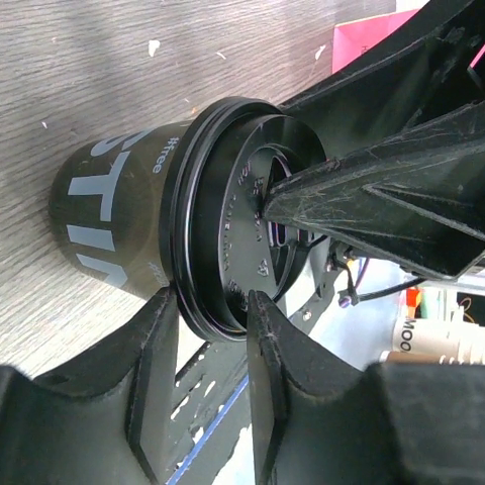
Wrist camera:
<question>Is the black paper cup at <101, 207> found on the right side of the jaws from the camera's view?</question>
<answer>No</answer>
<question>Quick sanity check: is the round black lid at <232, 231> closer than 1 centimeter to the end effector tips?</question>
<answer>No</answer>
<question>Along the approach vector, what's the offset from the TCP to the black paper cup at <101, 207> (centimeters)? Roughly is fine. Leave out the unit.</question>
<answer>3</answer>
